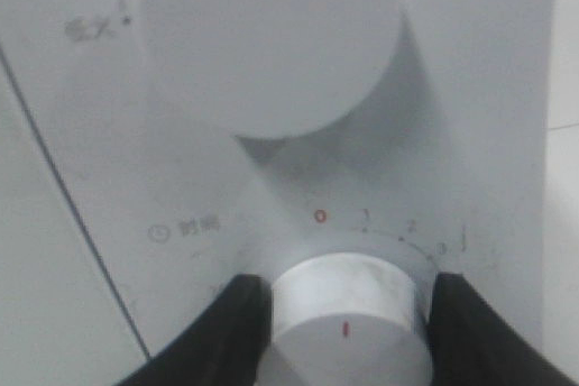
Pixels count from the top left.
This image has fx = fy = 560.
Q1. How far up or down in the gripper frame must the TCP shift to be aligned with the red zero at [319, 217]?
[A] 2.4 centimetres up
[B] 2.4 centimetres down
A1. A

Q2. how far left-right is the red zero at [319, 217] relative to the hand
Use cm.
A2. 0.5 centimetres left

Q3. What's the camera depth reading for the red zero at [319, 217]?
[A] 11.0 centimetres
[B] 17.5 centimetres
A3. A

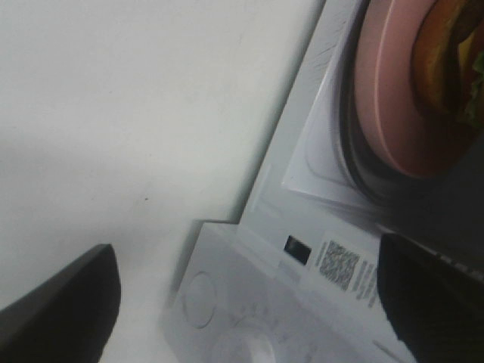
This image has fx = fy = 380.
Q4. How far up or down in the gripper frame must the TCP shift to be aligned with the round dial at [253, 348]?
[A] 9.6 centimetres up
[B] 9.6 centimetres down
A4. B

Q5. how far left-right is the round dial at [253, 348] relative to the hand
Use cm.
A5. 0.7 centimetres right

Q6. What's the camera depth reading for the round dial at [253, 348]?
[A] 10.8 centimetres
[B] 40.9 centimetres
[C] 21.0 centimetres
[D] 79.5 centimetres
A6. C

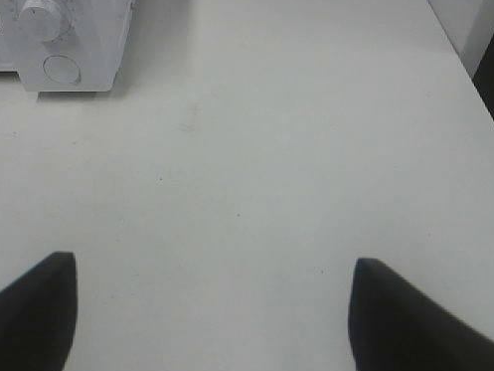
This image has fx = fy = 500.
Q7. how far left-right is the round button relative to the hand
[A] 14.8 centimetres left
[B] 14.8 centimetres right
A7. A

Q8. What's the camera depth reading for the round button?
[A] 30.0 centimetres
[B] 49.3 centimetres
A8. B

